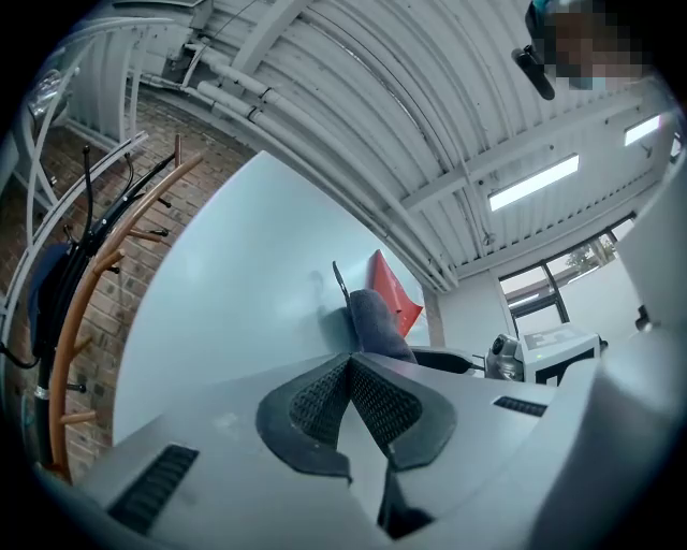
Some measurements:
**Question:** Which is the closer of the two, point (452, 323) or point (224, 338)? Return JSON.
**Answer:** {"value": "point (224, 338)"}

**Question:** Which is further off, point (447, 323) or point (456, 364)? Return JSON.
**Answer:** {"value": "point (447, 323)"}

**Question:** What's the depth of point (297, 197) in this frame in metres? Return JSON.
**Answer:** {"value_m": 0.203}

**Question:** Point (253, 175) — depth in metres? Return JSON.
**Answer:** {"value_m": 0.162}

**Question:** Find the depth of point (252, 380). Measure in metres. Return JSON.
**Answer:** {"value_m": 0.101}

